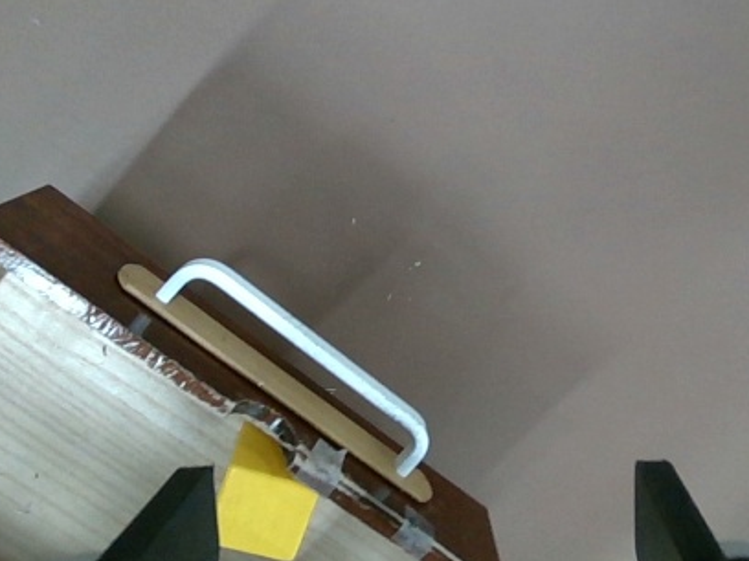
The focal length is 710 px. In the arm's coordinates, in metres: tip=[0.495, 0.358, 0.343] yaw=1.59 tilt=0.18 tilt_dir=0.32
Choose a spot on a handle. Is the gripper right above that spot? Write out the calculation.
Handle: at (314, 354)
Spot straight below the gripper: (426, 163)
Gap right in the picture ≈ -0.060 m
Gap up in the picture ≈ -0.069 m
Picture right, in the arm's axes = (cos(yaw), sin(yaw)) = (cos(1.59), sin(1.59)) = (-0.019, 1.000)
Picture up, in the arm's axes = (-sin(yaw), cos(yaw)) = (-1.000, -0.019)
Move = gap right × picture right + gap up × picture up = -0.060 × (-0.019, 1.000) + (-0.069) × (-1.000, -0.019) = (0.070, -0.059) m
Goal = tip + move = (0.495, 0.358) + (0.070, -0.059) = (0.565, 0.299) m
Distance to move = √(0.070² + (-0.059)²) = 0.092 m
Lined up (within 0.02 m)? 0.092 ≥ 0.02, so no
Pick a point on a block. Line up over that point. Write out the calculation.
Block: at (265, 514)
Spot straight below the gripper: (426, 163)
Gap right in the picture ≈ -0.088 m
Gap up in the picture ≈ -0.148 m
Picture right, in the arm's axes = (cos(yaw), sin(yaw)) = (cos(1.59), sin(1.59)) = (-0.019, 1.000)
Picture up, in the arm's axes = (-sin(yaw), cos(yaw)) = (-1.000, -0.019)
Move = gap right × picture right + gap up × picture up = -0.088 × (-0.019, 1.000) + (-0.148) × (-1.000, -0.019) = (0.150, -0.085) m
Goal = tip + move = (0.495, 0.358) + (0.150, -0.085) = (0.645, 0.273) m
Distance to move = √(0.150² + (-0.085)²) = 0.172 m
Already lined up (within 0.02 m)? 0.172 ≥ 0.02, so no
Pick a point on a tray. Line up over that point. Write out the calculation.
Tray: at (48, 420)
Spot straight below the gripper: (426, 163)
Gap right in the picture ≈ -0.213 m
Gap up in the picture ≈ -0.114 m
Picture right, in the arm's axes = (cos(yaw), sin(yaw)) = (cos(1.59), sin(1.59)) = (-0.019, 1.000)
Picture up, in the arm's axes = (-sin(yaw), cos(yaw)) = (-1.000, -0.019)
Move = gap right × picture right + gap up × picture up = -0.213 × (-0.019, 1.000) + (-0.114) × (-1.000, -0.019) = (0.118, -0.211) m
Goal = tip + move = (0.495, 0.358) + (0.118, -0.211) = (0.613, 0.147) m
Distance to move = √(0.118² + (-0.211)²) = 0.242 m
Already lined up (within 0.02 m)? 0.242 ≥ 0.02, so no
